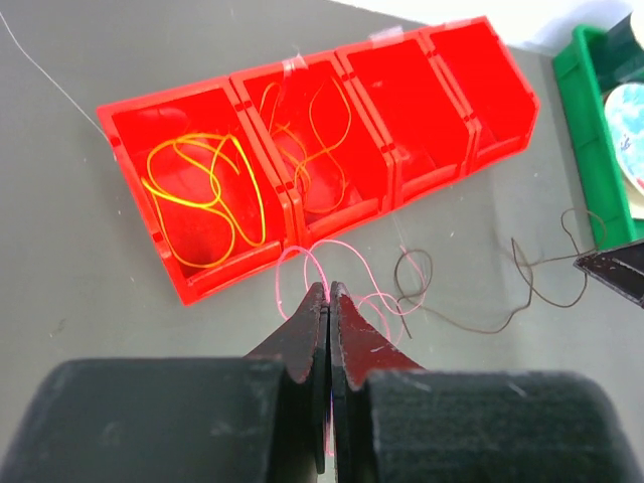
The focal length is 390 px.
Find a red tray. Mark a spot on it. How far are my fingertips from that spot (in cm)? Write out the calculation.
Where the fingertips would meet: at (329, 292), depth ≈ 14.9 cm
Red tray: at (139, 123), depth ≈ 35.5 cm
Forward = object depth - fingertip depth = 35.5 - 14.9 = 20.6 cm
Right of the fingertips ≈ -17.2 cm
Down from the fingertips ≈ -12.7 cm
Distance = √(forward² + right² + down²) = √(20.6² + (-17.2)² + (-12.7)²) = 29.7 cm
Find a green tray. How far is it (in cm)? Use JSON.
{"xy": [600, 173], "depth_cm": 56.1}
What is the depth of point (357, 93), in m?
0.417
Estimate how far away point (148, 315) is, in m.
0.373
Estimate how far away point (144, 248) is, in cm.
38.6
